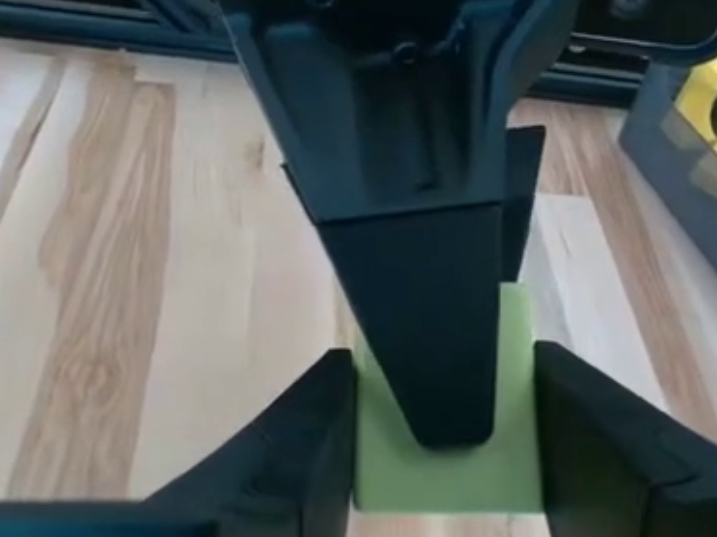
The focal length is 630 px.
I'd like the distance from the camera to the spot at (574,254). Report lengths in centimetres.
38.9
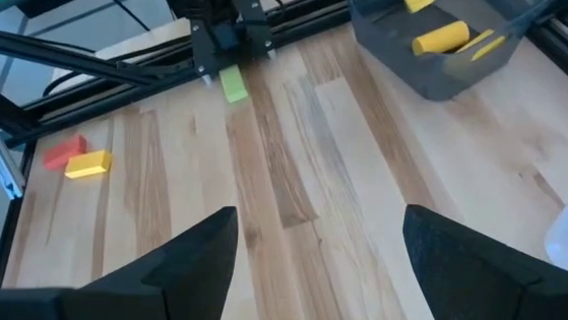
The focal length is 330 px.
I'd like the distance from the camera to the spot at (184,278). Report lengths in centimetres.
6.7
